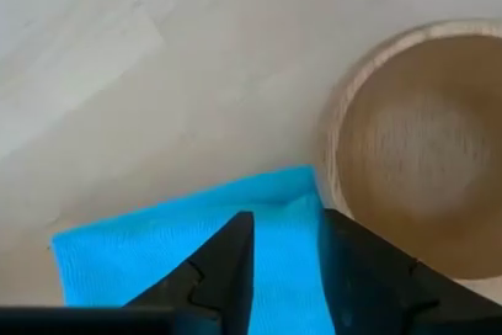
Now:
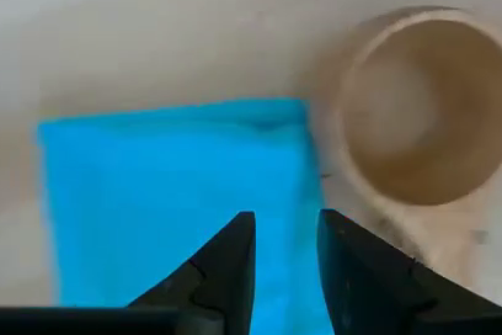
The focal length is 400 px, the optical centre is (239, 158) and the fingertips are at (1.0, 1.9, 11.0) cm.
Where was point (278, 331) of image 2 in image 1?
out of view
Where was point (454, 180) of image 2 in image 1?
out of view
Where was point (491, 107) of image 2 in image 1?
out of view
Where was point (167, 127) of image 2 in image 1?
[170, 218]
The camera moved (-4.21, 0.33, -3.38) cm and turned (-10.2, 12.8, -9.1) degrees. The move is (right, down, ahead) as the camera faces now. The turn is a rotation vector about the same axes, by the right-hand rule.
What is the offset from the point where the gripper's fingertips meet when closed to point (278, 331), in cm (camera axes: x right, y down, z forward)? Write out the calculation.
Match in image 1: out of view, so can't triangulate
Depth ≈ 25.4 cm
Right of the camera = (x - centre x) * depth / focal length = (278 - 239) * 25.4 / 400 = 2.5 cm
Down from the camera = (y - centre y) * depth / focal length = (331 - 158) * 25.4 / 400 = 11.0 cm
Offset = (right, down, depth) - fingertips = (2.5, 11.0, 25.4) - (1.0, 1.9, 11.0) = (1.5, 9.1, 14.4) cm
Would closing now pinch that exact spot? no
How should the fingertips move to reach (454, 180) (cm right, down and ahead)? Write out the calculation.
Match in image 1: out of view, so can't triangulate
Depth ≈ 19.7 cm
Right of the camera = (x - centre x) * depth / focal length = (454 - 239) * 19.7 / 400 = 10.6 cm
Down from the camera = (y - centre y) * depth / focal length = (180 - 158) * 19.7 / 400 = 1.1 cm
Offset = (right, down, depth) - fingertips = (10.6, 1.1, 19.7) - (1.0, 1.9, 11.0) = (9.6, -0.8, 8.7) cm
Would closing now pinch that exact spot? no
